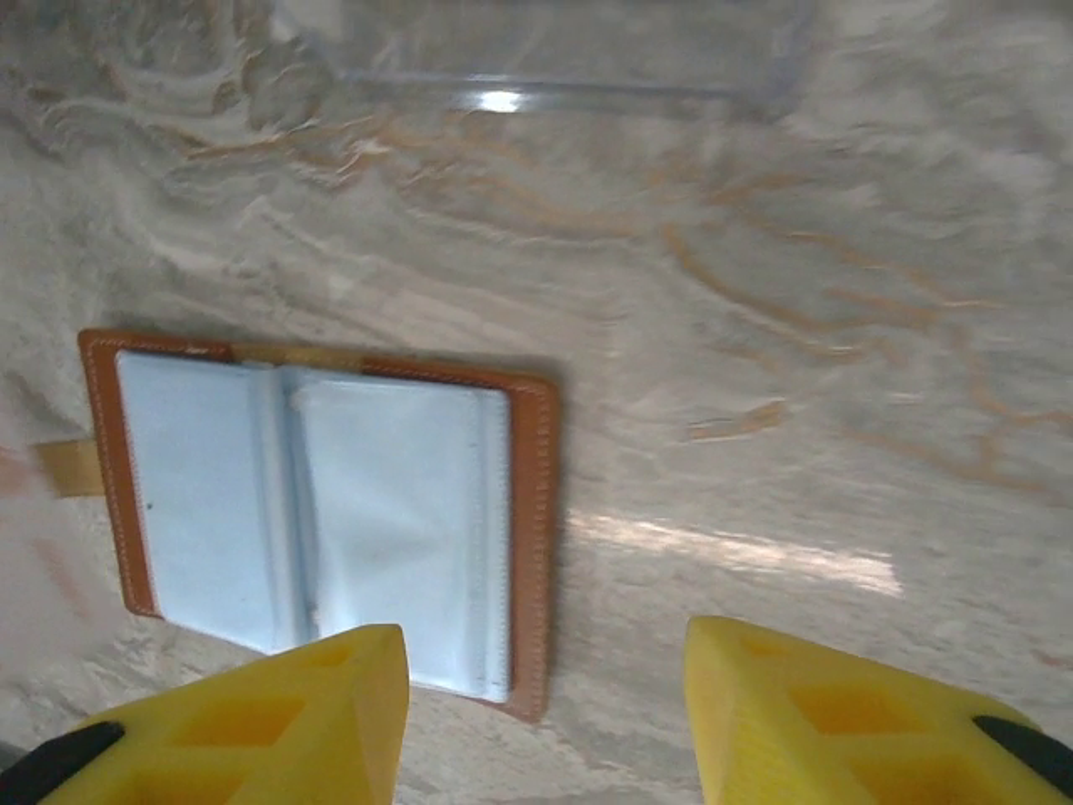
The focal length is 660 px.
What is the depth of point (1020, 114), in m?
0.124
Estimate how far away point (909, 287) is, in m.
0.138
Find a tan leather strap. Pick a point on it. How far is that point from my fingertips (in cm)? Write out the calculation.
Where the fingertips would meet: pixel (546, 651), depth ≈ 9.3 cm
Tan leather strap: pixel (69, 462), depth ≈ 23.4 cm
Forward = object depth - fingertip depth = 23.4 - 9.3 = 14.1 cm
Right of the fingertips ≈ -17.1 cm
Down from the fingertips ≈ -1.4 cm
Total distance = √(forward² + right² + down²) = √(14.1² + (-17.1)² + (-1.4)²) = 22.2 cm
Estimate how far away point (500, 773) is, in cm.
21.2
